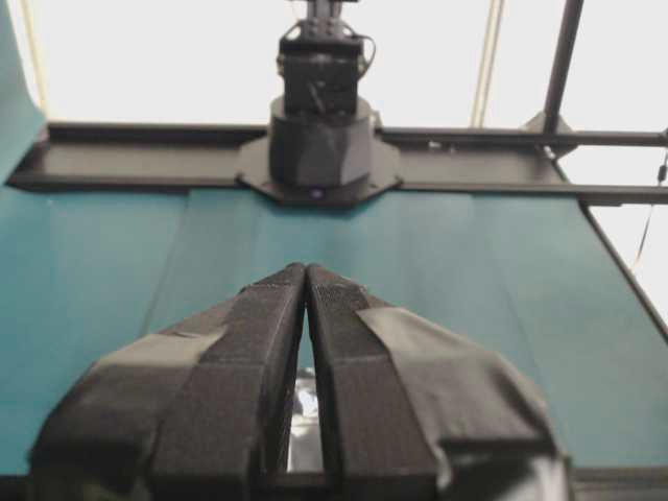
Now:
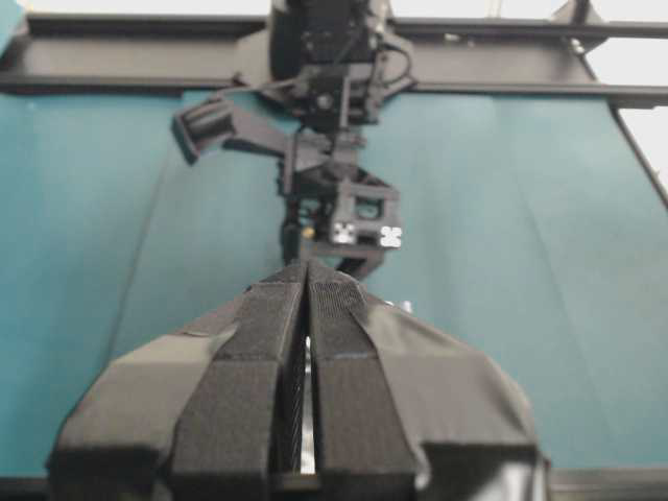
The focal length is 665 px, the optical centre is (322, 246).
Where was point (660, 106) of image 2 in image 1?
[626, 204]
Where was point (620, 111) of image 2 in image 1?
[590, 208]
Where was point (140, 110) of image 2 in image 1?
[149, 205]
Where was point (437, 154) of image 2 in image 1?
[421, 243]
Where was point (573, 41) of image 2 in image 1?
[545, 148]
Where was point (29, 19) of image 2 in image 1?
[50, 127]
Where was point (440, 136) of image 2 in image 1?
[424, 227]
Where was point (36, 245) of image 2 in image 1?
[48, 320]
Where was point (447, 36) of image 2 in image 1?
[430, 143]
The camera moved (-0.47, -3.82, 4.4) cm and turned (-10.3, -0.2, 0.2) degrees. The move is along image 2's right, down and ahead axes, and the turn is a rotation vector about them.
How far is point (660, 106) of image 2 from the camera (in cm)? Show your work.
In image 1: (626, 204)
Lens distortion: small
Without the rotation = (626, 204) rotated by (10.3, 0.2, -0.2) degrees = (637, 80)
Shift in y = 80 - 106 = -26 px
Pixels from centre = 80 - 246 = -166 px
Depth = (focal length * move down - pixels from centre * move ahead) / shift = (665 * (-3.82) - (-166) * 4.4) / (-26) = (-2540.3 - (-730.4)) / (-26) = -1809.9 / (-26) = 69.6 cm
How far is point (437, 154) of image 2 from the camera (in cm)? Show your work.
In image 1: (421, 243)
Lens distortion: small
Without the rotation = (421, 243) rotated by (10.3, 0.2, -0.2) degrees = (425, 122)
Shift in y = 122 - 154 = -32 px
Pixels from centre = 122 - 246 = -124 px
Depth = (focal length * move down - pixels from centre * move ahead) / shift = (665 * (-3.82) - (-124) * 4.4) / (-32) = (-2540.3 - (-545.6)) / (-32) = -1994.7 / (-32) = 62.3 cm
